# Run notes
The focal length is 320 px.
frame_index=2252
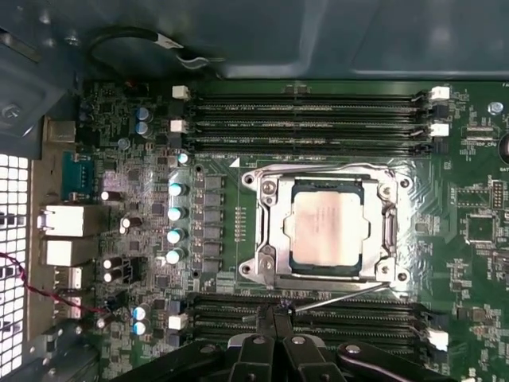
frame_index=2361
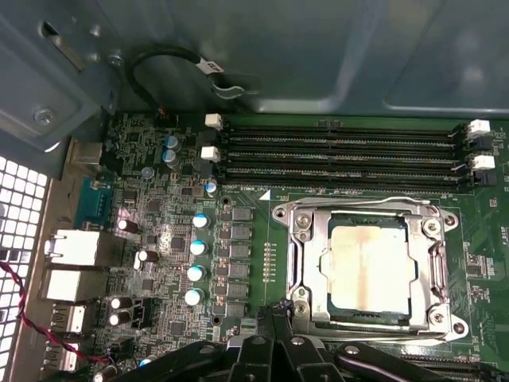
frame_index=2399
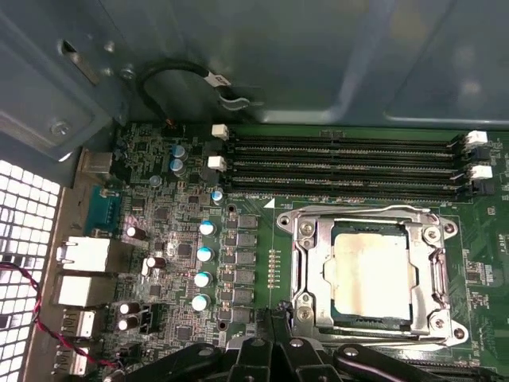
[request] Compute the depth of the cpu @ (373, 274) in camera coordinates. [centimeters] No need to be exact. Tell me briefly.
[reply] I'd say 17cm.
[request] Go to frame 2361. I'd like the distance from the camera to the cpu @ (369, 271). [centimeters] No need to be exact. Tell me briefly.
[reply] The cpu @ (369, 271) sits about 16cm away.
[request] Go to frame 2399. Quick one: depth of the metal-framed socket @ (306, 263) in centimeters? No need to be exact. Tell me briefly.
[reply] Roughly 18cm.
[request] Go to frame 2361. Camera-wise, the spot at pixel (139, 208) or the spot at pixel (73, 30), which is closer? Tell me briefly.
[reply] The spot at pixel (73, 30), it seems.
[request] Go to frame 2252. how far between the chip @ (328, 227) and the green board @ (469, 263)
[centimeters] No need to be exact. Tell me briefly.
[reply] 9cm
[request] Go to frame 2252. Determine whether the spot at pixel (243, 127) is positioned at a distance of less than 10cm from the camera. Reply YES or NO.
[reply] NO
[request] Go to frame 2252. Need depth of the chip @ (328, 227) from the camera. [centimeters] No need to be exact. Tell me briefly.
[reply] Roughly 19cm from the viewpoint.
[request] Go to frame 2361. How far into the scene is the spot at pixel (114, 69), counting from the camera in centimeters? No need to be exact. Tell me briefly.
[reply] Roughly 16cm from the viewpoint.
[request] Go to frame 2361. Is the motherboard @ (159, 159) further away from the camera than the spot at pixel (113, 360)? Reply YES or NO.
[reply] YES
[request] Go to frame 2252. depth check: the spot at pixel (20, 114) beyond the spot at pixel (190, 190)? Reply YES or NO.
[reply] NO
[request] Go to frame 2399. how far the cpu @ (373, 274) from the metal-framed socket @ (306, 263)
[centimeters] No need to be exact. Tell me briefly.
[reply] I get 4cm.
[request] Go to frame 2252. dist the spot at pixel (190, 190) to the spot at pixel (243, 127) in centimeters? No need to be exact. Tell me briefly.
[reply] Just about 5cm.
